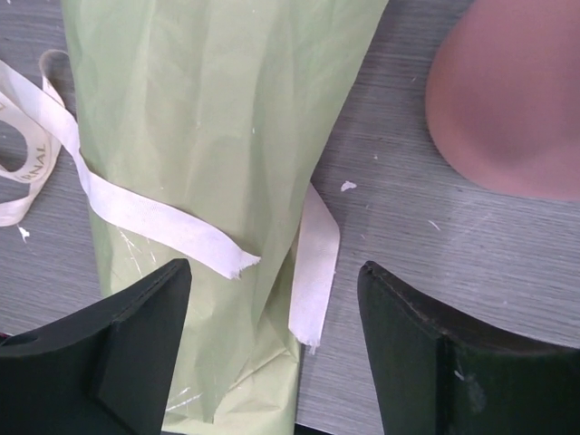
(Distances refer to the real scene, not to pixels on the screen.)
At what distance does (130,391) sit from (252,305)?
164mm

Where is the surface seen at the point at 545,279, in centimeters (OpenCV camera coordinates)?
(16.9, 4.1, 26.2)

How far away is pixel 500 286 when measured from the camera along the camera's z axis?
0.267m

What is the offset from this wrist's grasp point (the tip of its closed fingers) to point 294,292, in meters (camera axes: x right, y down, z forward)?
(0.011, 0.033, 0.127)

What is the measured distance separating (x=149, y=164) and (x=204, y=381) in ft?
0.502

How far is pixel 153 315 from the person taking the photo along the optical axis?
0.107m

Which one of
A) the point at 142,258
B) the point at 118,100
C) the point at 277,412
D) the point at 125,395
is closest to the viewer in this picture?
the point at 125,395

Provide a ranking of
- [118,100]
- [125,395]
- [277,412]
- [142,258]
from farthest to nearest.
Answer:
[277,412] > [142,258] > [118,100] > [125,395]

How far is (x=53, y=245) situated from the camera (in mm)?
327

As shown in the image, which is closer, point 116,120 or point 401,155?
point 116,120

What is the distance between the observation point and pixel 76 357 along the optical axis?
66mm

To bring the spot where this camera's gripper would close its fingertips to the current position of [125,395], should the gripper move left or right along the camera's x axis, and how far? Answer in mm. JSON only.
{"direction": "left", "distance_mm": 30}

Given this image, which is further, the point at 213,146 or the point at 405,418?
the point at 213,146

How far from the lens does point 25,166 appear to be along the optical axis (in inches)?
11.66

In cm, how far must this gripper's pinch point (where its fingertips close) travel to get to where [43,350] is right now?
9.2

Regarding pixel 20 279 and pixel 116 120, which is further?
pixel 20 279

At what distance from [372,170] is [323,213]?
45 mm

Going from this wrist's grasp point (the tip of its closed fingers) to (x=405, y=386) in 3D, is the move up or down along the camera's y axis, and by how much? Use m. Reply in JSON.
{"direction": "down", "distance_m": 0.022}

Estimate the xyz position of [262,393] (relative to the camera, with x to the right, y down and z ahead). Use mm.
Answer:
(-20, 129, 283)

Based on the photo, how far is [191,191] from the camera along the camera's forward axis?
0.262 meters

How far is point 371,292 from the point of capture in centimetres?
13.0

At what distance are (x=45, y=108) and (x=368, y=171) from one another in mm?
262

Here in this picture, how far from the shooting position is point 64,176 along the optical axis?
1.041 ft

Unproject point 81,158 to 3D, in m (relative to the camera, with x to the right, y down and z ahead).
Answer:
(-0.141, -0.040, 0.259)

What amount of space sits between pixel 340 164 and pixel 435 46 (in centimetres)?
9.7

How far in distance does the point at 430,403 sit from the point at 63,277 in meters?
0.334

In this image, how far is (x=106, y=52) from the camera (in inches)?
9.18
